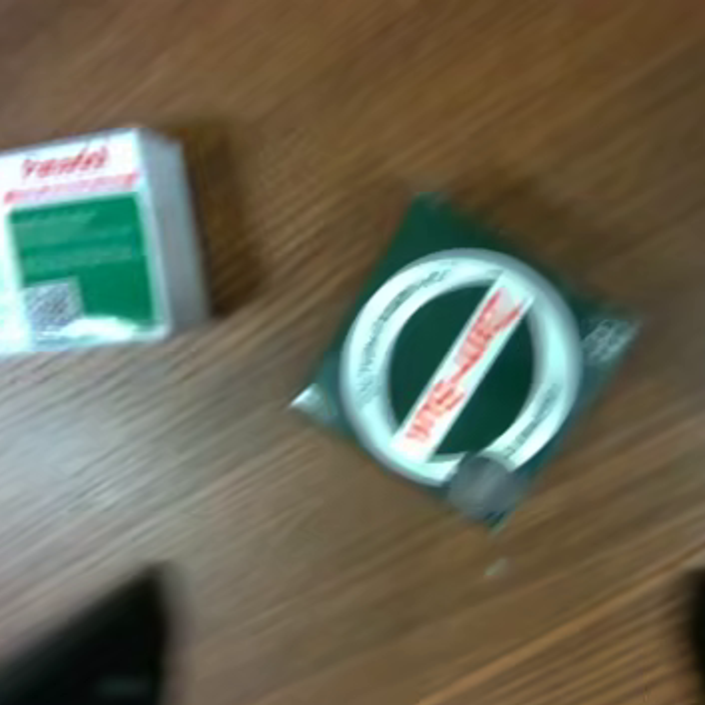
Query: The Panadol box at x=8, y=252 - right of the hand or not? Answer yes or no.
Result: no
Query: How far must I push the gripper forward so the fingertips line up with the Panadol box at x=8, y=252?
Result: 3.4 inches
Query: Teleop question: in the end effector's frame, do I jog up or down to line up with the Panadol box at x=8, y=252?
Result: up
